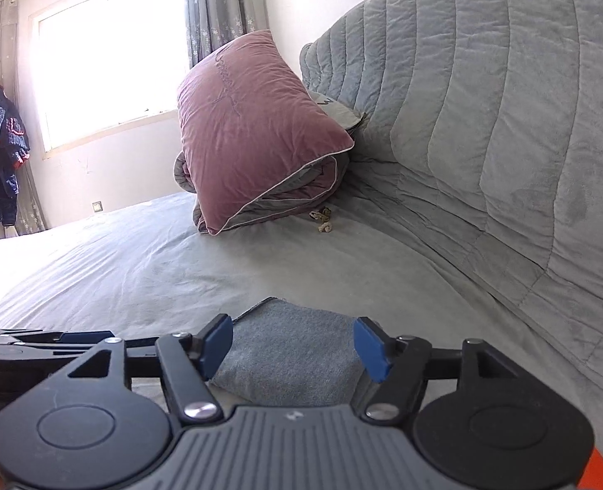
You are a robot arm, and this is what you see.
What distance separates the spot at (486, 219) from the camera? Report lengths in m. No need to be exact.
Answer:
0.45 meters
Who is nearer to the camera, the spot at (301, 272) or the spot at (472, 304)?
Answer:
the spot at (472, 304)
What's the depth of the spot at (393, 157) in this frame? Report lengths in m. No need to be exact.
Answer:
0.68 meters
